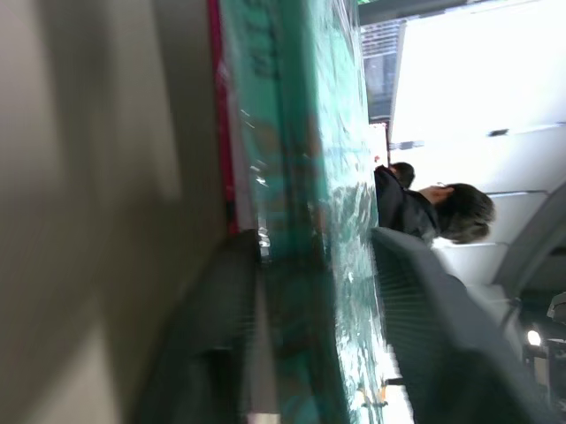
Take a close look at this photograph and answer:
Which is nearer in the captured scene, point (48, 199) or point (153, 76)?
point (48, 199)

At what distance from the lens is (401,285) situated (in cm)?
7.5

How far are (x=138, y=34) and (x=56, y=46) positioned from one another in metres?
0.033

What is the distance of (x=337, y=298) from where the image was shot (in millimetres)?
84

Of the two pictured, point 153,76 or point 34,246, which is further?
point 153,76

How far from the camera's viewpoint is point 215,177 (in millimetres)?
143

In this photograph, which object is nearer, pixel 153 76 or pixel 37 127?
pixel 37 127

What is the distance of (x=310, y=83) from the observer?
0.076 meters

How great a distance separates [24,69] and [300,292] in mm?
71

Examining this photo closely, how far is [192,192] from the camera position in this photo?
123 mm

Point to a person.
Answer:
[433,208]

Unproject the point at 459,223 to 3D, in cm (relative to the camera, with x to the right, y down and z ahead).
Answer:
(53.4, 2.5, 105.0)

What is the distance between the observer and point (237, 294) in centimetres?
6.9

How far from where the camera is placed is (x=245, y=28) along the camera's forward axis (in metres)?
0.074

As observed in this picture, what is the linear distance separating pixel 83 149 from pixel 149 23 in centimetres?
5.3

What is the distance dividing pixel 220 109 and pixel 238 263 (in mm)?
97

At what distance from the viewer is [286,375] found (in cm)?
8.2

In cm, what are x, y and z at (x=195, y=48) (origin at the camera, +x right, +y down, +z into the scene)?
(-3.4, -6.5, 13.4)
